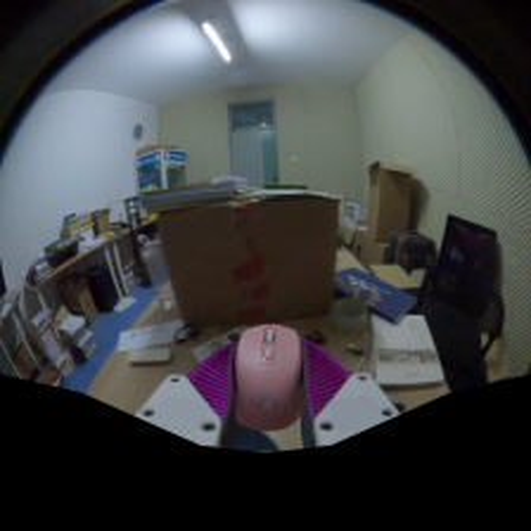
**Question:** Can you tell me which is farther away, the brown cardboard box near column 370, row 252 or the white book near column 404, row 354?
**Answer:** It's the brown cardboard box.

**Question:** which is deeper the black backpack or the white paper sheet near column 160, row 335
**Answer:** The black backpack is further.

